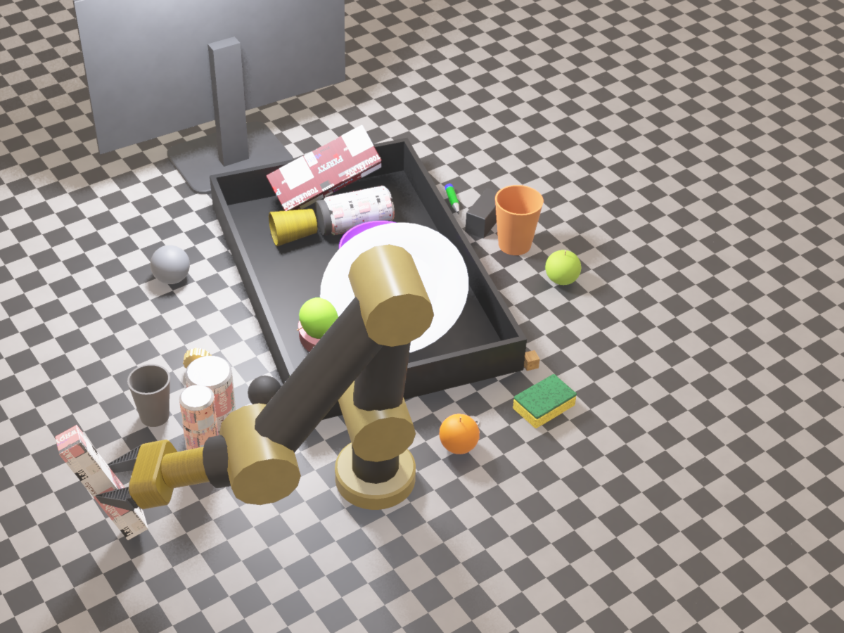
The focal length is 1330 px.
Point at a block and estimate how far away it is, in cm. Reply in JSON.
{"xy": [482, 214], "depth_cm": 251.8}
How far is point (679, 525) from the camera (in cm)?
206.2
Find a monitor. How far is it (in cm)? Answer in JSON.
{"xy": [205, 73], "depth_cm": 253.5}
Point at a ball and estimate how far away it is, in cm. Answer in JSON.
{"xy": [262, 389], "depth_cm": 217.2}
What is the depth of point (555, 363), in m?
2.31
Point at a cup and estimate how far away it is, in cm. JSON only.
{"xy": [291, 225], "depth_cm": 247.1}
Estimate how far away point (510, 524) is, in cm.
205.4
